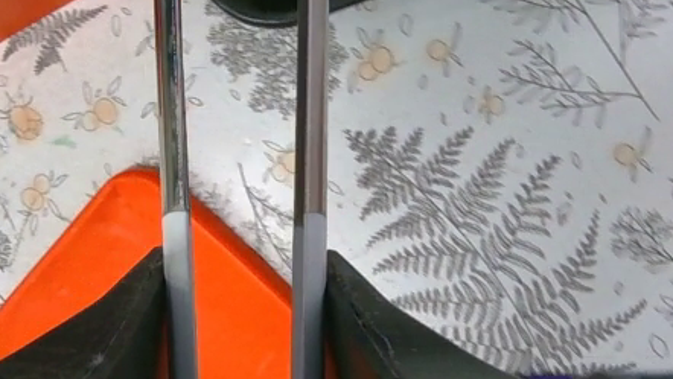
(1) From the camera's view, if the gripper moved a little rightward, would the space between it and the fern-printed table covering at pixel column 577, row 212 get larger or smaller?
Solution: Smaller
(2) Moving sideways, through which edge could the fern-printed table covering at pixel column 577, row 212 leave the frame only after the longer trip: right or left?
Solution: Left
